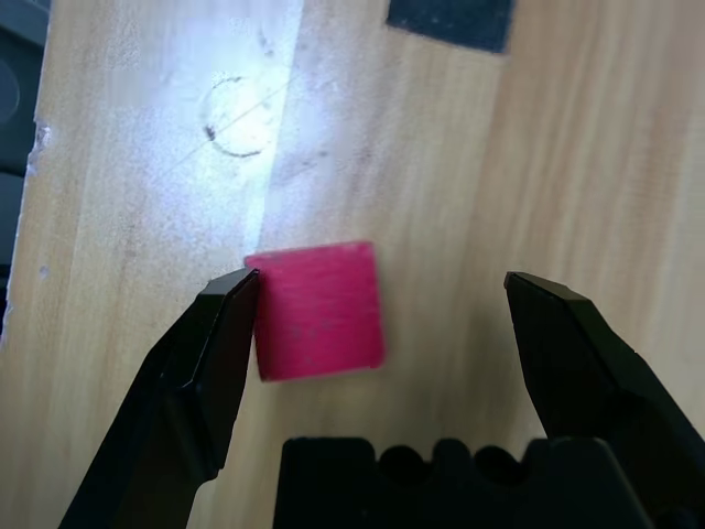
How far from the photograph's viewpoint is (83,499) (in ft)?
0.198

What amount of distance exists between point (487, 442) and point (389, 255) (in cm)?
8.3

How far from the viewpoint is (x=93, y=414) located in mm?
164

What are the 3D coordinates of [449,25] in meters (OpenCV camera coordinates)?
(0.038, -0.087, 0.158)

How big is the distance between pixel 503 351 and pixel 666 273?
0.070 metres

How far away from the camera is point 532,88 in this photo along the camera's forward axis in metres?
0.161

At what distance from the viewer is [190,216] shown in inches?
6.33

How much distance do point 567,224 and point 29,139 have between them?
20.3cm

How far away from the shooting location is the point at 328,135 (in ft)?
0.525

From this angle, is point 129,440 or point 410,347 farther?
point 410,347

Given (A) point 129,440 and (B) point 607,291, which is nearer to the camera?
(A) point 129,440

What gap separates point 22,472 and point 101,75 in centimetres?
15.3

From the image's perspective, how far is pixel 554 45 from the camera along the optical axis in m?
0.160

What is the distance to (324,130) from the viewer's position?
16.0 cm

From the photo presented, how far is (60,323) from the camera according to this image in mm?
162

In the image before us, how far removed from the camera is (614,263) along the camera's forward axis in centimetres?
16.6

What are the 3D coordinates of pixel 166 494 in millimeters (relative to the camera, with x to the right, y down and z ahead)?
(-31, 40, 75)

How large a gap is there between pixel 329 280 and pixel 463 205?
0.216 feet

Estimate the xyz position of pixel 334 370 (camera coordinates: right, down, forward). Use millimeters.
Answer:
(-4, 32, 129)

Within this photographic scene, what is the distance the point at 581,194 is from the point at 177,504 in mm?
163
